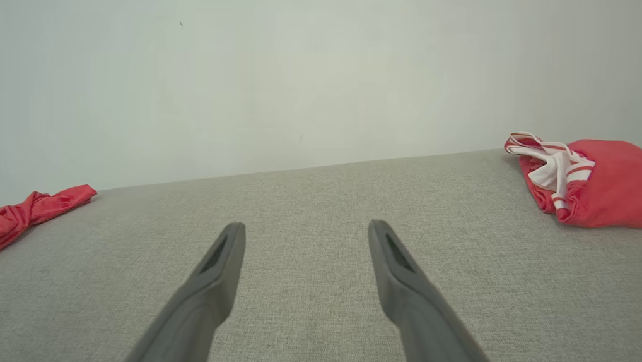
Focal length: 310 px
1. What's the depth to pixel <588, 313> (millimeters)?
Roughly 190 mm from the viewpoint.
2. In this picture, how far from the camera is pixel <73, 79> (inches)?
27.0 in or so.
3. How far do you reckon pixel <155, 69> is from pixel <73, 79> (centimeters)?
I'd say 20.4 cm.
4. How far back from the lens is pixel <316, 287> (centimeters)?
Pixel <316, 287> sits about 24.1 cm away.
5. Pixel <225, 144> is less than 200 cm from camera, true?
yes
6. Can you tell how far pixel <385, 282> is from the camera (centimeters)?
8.8 cm.
